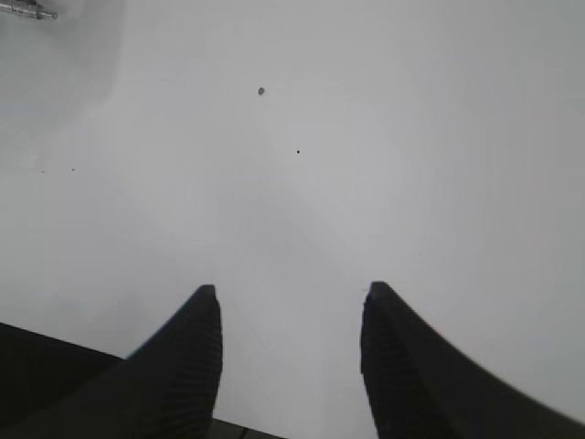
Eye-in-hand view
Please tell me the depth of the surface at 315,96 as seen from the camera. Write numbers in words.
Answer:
Thirty-seven centimetres
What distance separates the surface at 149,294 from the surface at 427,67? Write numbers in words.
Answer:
Thirty centimetres
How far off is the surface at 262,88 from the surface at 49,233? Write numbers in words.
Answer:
Twenty centimetres
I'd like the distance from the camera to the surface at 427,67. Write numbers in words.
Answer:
Thirty-nine centimetres
